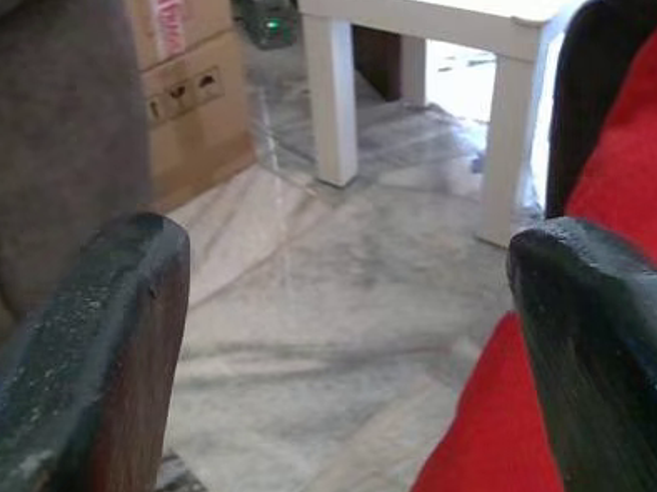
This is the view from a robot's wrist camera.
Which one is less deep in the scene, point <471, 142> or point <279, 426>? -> Point <279, 426> is the nearer one.
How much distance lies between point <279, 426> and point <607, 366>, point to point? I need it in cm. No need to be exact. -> They're about 76 cm apart.
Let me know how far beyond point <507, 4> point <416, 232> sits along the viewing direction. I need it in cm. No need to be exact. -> The gap is 22 cm.
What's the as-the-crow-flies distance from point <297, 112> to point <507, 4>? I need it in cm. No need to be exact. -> Best guess: 56 cm.
